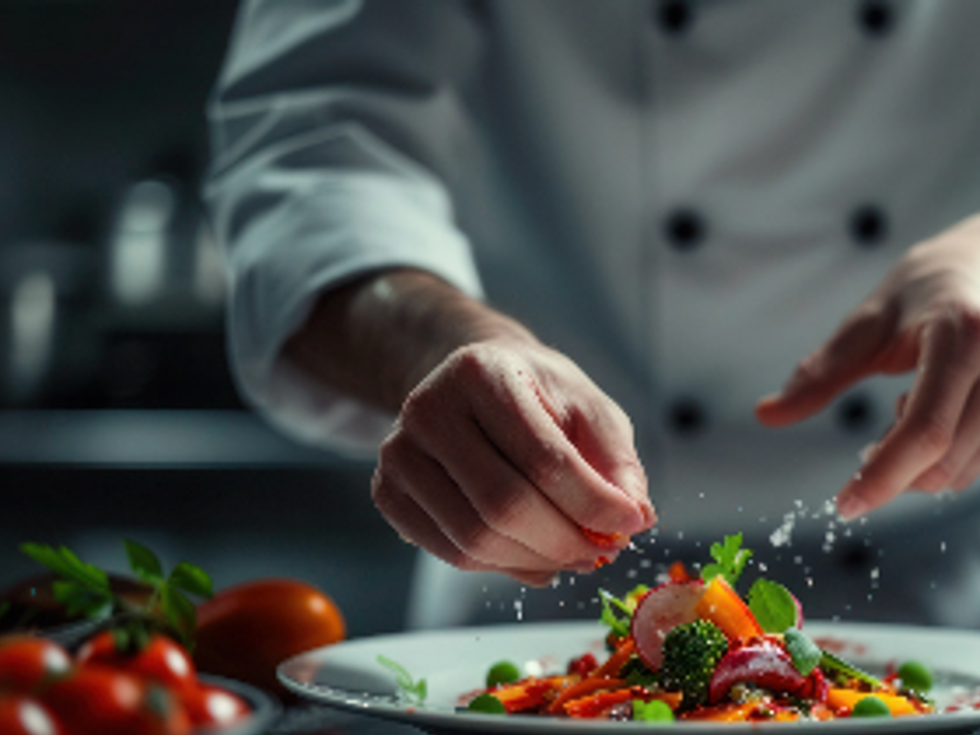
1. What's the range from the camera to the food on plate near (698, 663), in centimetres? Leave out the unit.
75
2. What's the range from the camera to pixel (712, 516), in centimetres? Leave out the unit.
105
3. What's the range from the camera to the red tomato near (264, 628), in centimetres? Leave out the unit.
90
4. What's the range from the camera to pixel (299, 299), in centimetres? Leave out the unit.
97
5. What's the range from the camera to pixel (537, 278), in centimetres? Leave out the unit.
111
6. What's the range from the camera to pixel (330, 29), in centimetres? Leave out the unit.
106
